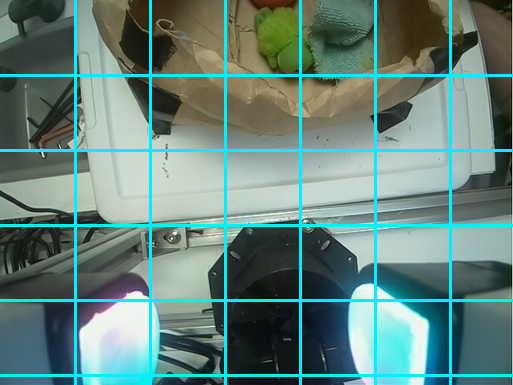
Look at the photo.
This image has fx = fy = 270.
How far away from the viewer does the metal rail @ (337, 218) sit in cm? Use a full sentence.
The metal rail @ (337, 218) appears at a camera distance of 26.7 cm.
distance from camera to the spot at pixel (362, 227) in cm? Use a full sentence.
The camera sees the spot at pixel (362, 227) at a depth of 26.4 cm.
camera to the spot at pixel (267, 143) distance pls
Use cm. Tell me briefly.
The depth of the spot at pixel (267, 143) is 26.6 cm.
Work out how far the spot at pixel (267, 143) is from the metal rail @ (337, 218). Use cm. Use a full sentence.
Going straight from the spot at pixel (267, 143) to the metal rail @ (337, 218) covers 10.3 cm.
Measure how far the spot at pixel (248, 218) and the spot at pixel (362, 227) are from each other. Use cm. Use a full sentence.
Taking depth into account, the spot at pixel (248, 218) and the spot at pixel (362, 227) are 11.5 cm apart.
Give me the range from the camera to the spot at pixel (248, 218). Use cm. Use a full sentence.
From where the picture was taken, the spot at pixel (248, 218) is about 26.9 cm away.
